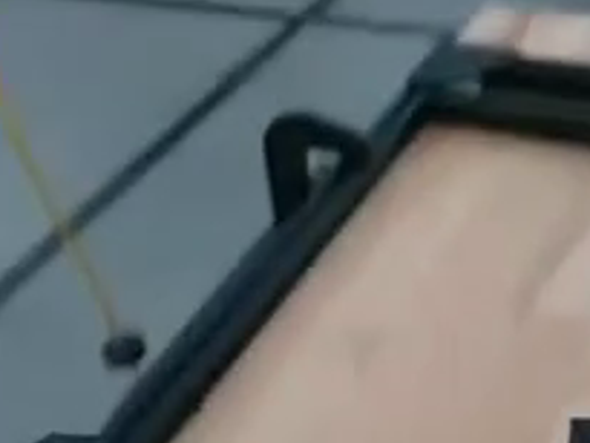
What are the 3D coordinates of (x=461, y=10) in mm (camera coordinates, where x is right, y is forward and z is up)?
(459, 2667, 583)

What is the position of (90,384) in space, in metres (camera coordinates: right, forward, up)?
(-0.371, 1.656, -0.295)

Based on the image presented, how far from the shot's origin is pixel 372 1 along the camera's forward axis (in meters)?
2.789

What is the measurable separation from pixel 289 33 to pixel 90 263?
106.8 centimetres

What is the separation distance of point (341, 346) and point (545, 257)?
0.124 metres

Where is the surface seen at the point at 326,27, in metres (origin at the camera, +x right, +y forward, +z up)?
(0.084, 2.694, 0.545)

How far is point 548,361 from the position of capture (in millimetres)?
445

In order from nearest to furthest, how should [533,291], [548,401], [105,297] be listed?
[548,401] → [533,291] → [105,297]

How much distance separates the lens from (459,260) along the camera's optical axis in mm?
512

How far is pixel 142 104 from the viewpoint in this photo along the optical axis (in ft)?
8.143

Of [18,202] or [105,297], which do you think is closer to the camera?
[105,297]

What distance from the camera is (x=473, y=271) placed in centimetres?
50.2

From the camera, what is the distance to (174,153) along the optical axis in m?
2.255

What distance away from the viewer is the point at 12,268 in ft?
6.448

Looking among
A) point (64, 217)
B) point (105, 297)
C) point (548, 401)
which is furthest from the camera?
point (64, 217)

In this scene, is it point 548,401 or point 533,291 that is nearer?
point 548,401

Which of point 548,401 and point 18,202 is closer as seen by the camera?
point 548,401

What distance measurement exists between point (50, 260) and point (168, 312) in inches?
13.74

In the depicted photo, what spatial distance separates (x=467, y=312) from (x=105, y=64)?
7.774 feet

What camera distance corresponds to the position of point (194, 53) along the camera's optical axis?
269.1 centimetres

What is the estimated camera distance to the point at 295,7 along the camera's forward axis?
283.5cm

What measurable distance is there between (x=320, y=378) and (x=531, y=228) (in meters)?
0.156

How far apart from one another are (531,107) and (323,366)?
23.9 centimetres
